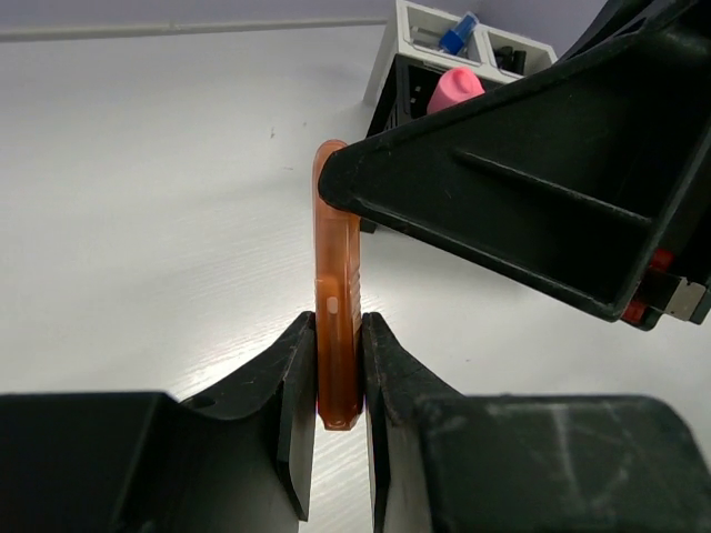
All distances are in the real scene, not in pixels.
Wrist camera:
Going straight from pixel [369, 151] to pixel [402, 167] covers 9 mm.
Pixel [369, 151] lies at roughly 109 mm from the camera.
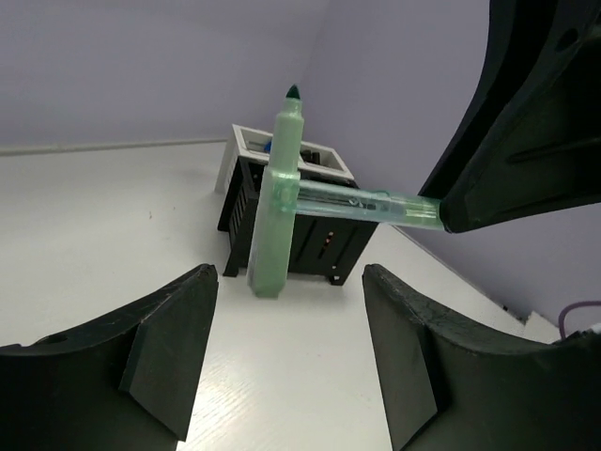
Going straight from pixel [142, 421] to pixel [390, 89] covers 831 mm.
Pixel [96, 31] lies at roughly 554 mm from the camera.
